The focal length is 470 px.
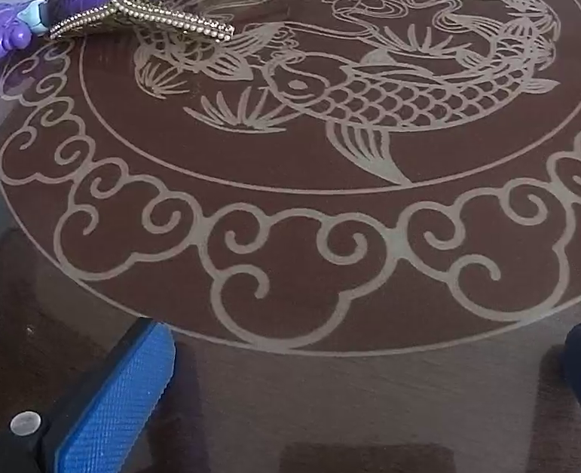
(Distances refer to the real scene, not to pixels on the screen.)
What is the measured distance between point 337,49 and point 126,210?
10.2 cm

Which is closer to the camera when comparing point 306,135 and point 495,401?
point 495,401

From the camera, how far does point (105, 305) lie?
131 mm

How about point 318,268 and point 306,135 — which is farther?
point 306,135

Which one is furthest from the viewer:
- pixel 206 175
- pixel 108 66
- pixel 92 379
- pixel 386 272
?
pixel 108 66

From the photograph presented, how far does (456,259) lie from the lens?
12.3 centimetres

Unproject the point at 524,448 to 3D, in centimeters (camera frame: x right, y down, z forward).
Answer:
(5.4, 5.4, 9.5)

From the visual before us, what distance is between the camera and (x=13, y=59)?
21.4 cm

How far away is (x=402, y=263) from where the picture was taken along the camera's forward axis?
0.125m

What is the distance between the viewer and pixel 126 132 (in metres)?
0.167

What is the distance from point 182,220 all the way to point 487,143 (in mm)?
102

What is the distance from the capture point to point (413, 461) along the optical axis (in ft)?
0.324

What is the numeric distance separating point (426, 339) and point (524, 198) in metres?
0.056

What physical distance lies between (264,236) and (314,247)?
1.5cm

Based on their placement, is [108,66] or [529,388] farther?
[108,66]

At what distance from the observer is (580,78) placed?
153 millimetres

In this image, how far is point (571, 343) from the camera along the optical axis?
98mm

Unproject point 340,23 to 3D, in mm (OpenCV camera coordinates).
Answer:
(20, -91, 184)

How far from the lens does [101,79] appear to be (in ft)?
0.615

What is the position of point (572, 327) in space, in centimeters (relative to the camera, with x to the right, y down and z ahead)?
(7.5, 2.6, 10.7)

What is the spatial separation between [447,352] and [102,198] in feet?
0.393

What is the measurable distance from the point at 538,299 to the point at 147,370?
10.3cm

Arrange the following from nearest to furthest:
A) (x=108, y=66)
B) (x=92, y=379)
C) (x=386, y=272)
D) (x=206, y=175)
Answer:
(x=92, y=379) → (x=386, y=272) → (x=206, y=175) → (x=108, y=66)
